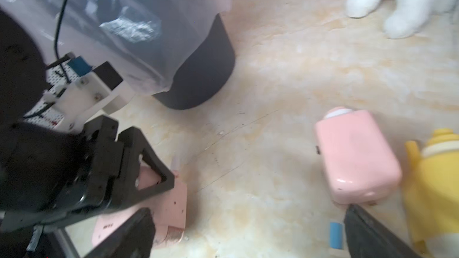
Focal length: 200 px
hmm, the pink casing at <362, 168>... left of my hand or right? That's right.
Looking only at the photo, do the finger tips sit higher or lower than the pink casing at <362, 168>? In the photo, the finger tips appear lower than the pink casing at <362, 168>.
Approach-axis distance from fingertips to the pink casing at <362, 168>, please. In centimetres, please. That'd be 6.5 centimetres.
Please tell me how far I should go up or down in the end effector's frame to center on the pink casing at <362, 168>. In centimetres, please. You'd move 2.6 centimetres down.
